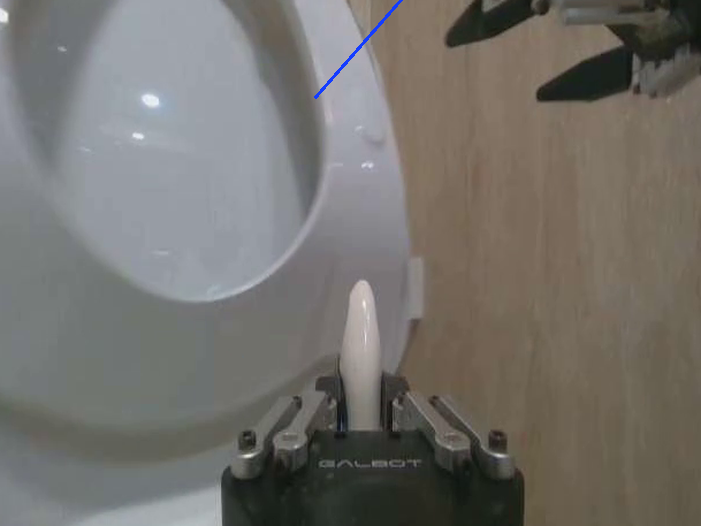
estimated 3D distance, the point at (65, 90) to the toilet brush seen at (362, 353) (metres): 0.263
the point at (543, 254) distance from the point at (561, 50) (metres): 0.230
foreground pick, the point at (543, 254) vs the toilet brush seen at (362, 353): toilet brush seen at (362, 353)
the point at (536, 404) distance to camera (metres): 0.553
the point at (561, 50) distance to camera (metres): 0.560
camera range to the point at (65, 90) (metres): 0.268
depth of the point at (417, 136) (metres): 0.783
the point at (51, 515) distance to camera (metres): 0.215
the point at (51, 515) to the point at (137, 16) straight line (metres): 0.286
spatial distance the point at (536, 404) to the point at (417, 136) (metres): 0.445
